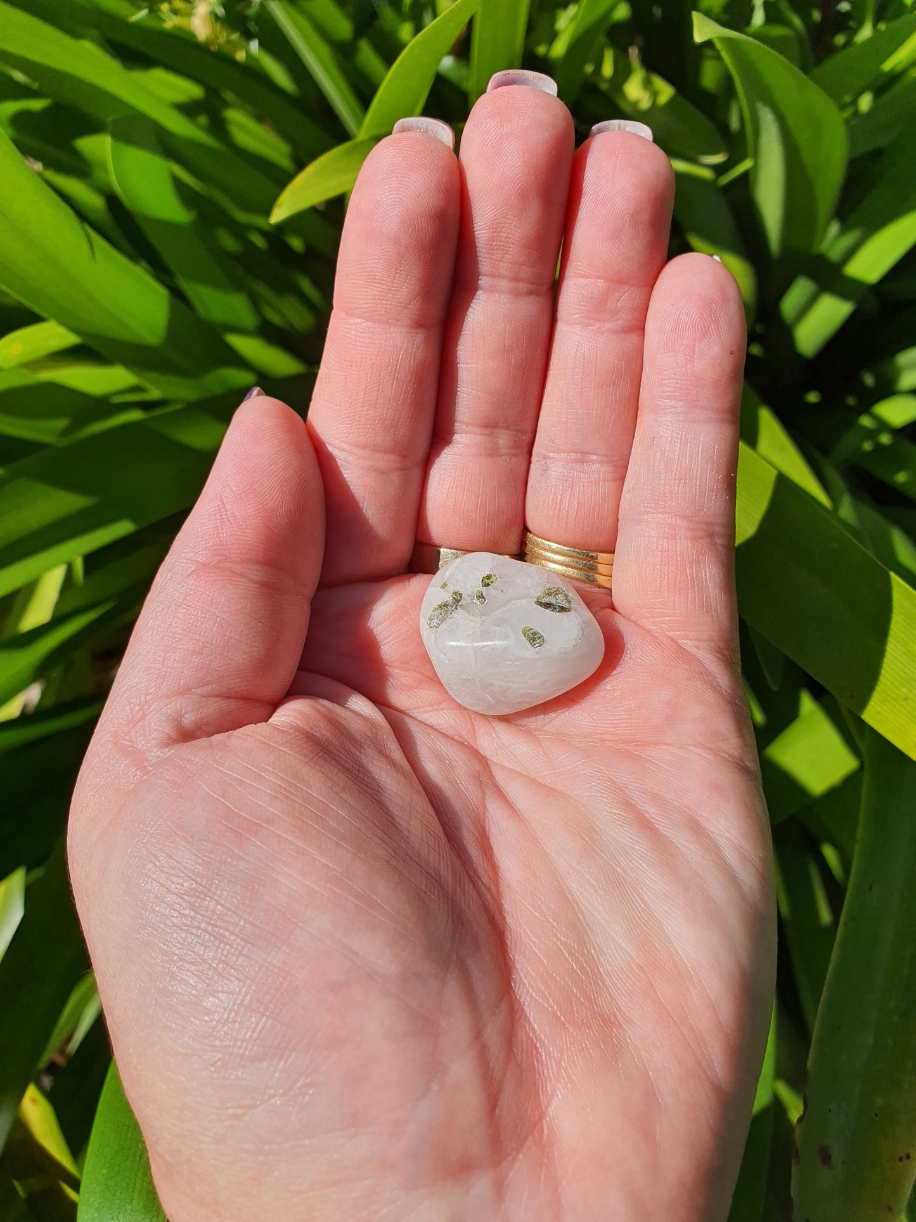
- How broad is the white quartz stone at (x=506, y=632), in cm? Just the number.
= 3.0
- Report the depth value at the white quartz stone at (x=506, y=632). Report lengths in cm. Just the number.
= 16.6
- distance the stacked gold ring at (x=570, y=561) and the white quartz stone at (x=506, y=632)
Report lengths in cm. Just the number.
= 2.6
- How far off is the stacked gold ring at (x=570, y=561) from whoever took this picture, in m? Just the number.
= 0.185
